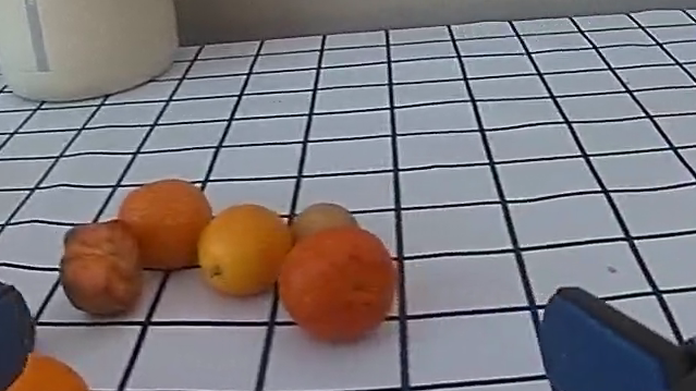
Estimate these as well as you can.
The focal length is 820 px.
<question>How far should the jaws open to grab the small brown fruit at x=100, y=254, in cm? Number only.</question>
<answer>3.0</answer>
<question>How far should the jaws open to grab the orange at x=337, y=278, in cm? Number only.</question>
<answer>3.9</answer>
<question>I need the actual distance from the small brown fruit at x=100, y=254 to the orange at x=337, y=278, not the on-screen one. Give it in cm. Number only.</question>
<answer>9.1</answer>
